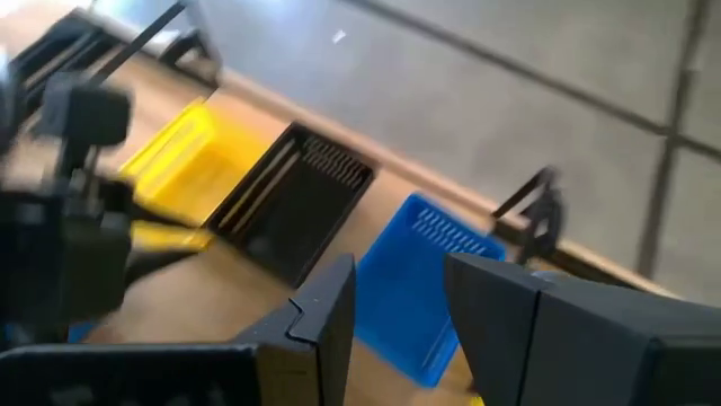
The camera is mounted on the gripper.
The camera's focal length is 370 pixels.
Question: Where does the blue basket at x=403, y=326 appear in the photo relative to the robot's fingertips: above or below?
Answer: In the photo, the blue basket at x=403, y=326 is below the robot's fingertips.

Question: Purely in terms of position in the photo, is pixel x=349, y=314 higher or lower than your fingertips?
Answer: In the photo, pixel x=349, y=314 appears lower than the fingertips.

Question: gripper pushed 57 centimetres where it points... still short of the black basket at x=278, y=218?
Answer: no

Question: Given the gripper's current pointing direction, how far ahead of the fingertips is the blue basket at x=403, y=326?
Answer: The blue basket at x=403, y=326: 9.1 inches.

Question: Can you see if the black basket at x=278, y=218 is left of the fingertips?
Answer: yes

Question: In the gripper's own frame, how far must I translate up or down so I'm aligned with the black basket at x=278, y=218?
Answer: It's 4.7 inches down.

